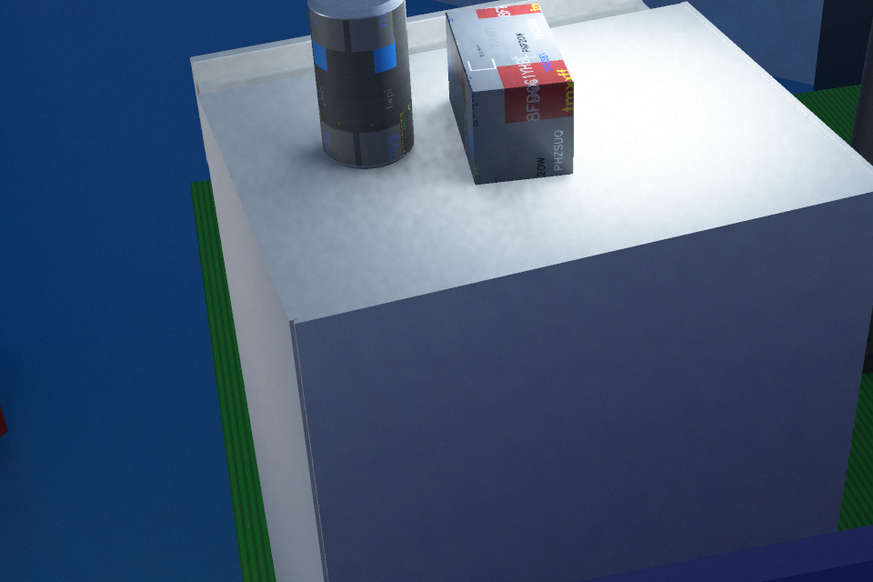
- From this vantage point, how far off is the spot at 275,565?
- 141.0 centimeters
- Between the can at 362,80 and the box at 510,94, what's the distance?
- 10.1 centimeters
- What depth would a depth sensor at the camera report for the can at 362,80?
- 98.5 centimeters
